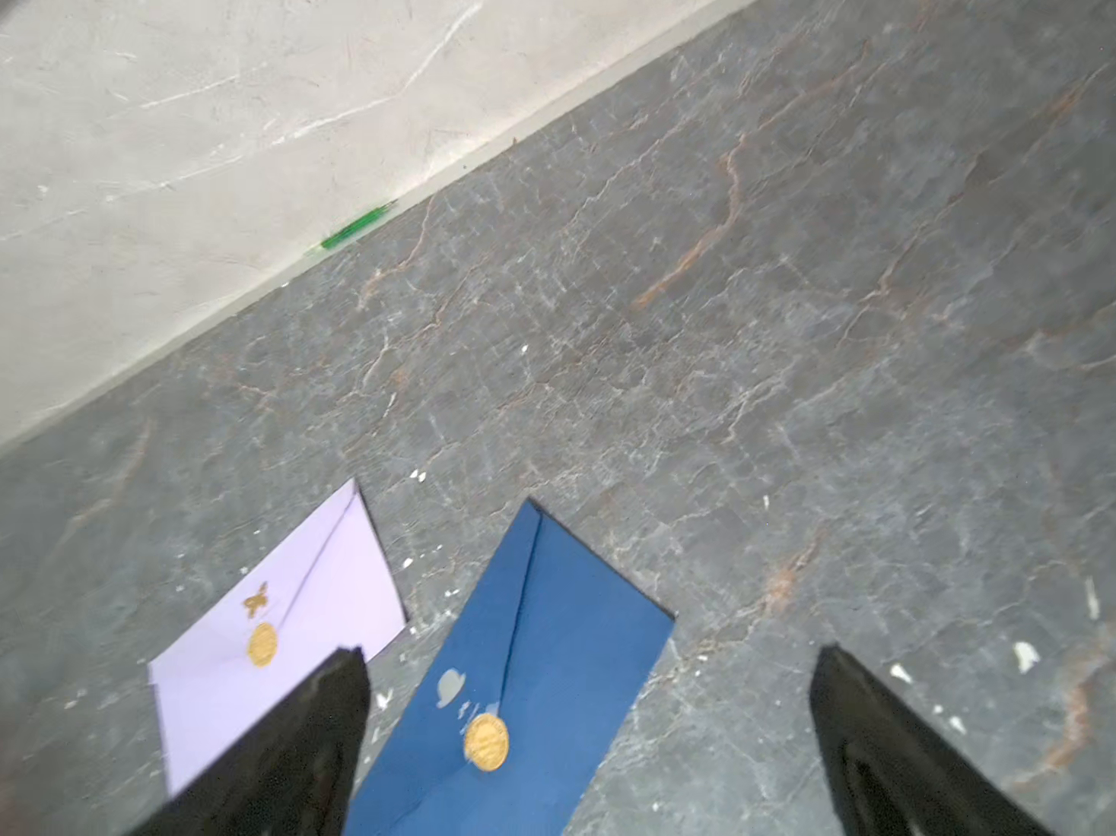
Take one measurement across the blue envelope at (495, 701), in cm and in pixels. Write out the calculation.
Real size ≈ 11.1 cm
Edge pixels: (432, 665), (601, 762)
Size in pixels = √((601 - 432)² + (762 - 665)²) = 195 px
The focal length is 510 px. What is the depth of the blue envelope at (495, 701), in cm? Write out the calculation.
Depth = focal length × real size / size in pixels = 510 × 11.1 / 195 = 29.0 cm
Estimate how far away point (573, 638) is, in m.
0.28
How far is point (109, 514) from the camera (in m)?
0.46
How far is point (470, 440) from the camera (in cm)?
33.9
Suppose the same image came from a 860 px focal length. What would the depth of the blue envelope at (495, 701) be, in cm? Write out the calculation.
Depth = focal length × real size / size in pixels = 860 × 11.1 / 195 = 49.0 cm
